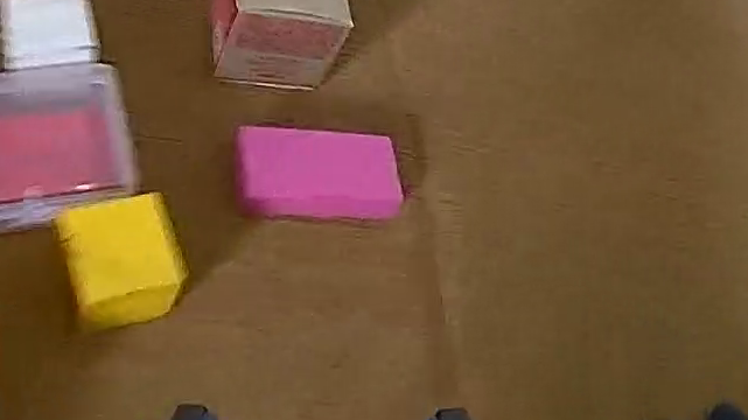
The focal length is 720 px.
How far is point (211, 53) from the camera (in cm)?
29.9
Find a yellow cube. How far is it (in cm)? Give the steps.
Pixel: (120, 258)
Edge pixels: (68, 275), (180, 247)
Size in pixels = √((180 − 68)² + (275 − 247)²) = 115 px
Real size ≈ 3.7 cm
Depth = focal length × real size ÷ size in pixels = 720 × 3.7 ÷ 115 = 23.2 cm
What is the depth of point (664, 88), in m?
0.413
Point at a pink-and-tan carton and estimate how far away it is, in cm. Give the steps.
Pixel: (284, 8)
Edge pixels: (231, 4), (352, 21)
Size in pixels = √((352 − 231)² + (21 − 4)²) = 122 px
Real size ≈ 4.9 cm
Depth = focal length × real size ÷ size in pixels = 720 × 4.9 ÷ 122 = 28.9 cm
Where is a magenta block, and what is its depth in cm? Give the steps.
Pixel: (320, 174)
Edge pixels: (237, 171), (401, 175)
Size in pixels = √((401 − 237)² + (175 − 171)²) = 164 px
Real size ≈ 6.5 cm
Depth = focal length × real size ÷ size in pixels = 720 × 6.5 ÷ 164 = 28.5 cm
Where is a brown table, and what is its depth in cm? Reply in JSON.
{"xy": [565, 151], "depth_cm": 35.1}
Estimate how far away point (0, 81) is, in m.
0.237
